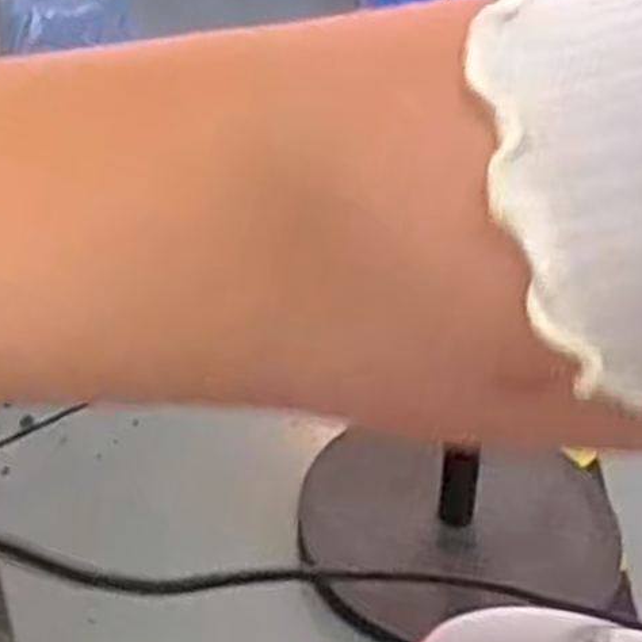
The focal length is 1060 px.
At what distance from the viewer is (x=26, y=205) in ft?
0.667

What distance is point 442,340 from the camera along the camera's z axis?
20.7cm

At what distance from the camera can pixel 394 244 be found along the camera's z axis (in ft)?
0.633

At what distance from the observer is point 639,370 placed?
190mm

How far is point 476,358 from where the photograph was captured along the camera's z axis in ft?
0.679

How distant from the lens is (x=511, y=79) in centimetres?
18.3

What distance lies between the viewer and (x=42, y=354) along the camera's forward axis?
0.723 ft

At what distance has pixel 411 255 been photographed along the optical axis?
7.56 inches
